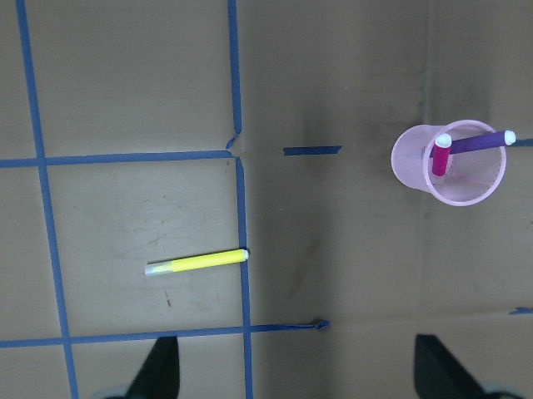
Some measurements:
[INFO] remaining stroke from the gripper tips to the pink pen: 23 cm
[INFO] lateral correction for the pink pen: right
